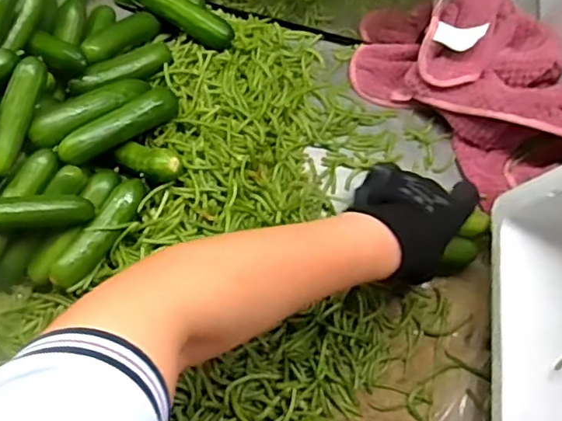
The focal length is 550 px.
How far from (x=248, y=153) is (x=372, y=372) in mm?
228

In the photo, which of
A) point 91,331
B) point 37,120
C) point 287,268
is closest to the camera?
point 91,331

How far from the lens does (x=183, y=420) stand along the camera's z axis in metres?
0.450

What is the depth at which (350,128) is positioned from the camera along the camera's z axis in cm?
59.9

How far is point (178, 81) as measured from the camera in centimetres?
56.1

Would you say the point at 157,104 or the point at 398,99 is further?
the point at 398,99

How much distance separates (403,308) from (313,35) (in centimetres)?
31.0

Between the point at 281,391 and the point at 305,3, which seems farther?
the point at 305,3

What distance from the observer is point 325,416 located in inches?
19.43

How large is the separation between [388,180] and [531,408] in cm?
20.5

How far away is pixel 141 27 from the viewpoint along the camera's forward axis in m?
0.562

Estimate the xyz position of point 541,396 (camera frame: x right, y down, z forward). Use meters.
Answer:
(0.197, 0.144, 0.484)

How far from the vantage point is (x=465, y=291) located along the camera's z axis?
0.559m

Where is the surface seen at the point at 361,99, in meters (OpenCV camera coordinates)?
(0.081, -0.119, 0.612)

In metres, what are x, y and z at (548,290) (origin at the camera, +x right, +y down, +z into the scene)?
(0.221, 0.067, 0.527)

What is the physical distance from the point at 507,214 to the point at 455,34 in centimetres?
18.1

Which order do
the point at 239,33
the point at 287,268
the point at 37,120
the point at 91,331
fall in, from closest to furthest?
the point at 91,331 < the point at 287,268 < the point at 37,120 < the point at 239,33

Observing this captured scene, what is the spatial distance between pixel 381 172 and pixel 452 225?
0.241ft

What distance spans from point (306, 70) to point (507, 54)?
0.193 metres

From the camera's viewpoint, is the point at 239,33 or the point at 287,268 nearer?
the point at 287,268

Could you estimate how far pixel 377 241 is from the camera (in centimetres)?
41.0

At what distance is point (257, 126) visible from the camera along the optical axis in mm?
551

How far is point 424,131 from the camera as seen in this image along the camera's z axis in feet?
2.012
